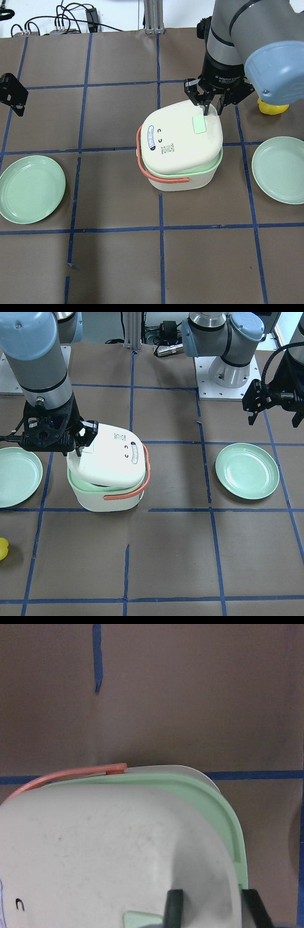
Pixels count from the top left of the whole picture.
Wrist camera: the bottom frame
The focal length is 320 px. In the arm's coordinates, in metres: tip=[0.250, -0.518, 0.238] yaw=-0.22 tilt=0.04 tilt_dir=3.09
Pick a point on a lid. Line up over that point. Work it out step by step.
Lid: at (103, 862)
Where the gripper would land: (212, 910)
Gap right in the image ≈ -0.063 m
Gap up in the image ≈ 0.015 m
Image right, in the arm's axes = (cos(yaw), sin(yaw)) = (cos(-0.22), sin(-0.22)) = (0.976, -0.218)
Image up, in the arm's axes = (-sin(yaw), cos(yaw)) = (0.218, 0.976)
Move = gap right × image right + gap up × image up = -0.063 × (0.976, -0.218) + 0.015 × (0.218, 0.976) = (-0.058, 0.028) m
Goal = tip + move = (0.250, -0.518) + (-0.058, 0.028) = (0.192, -0.490) m
Length of the move = √((-0.058)² + 0.028²) = 0.064 m
Lined up to begin with (within 0.02 m)? 0.064 ≥ 0.02, so no
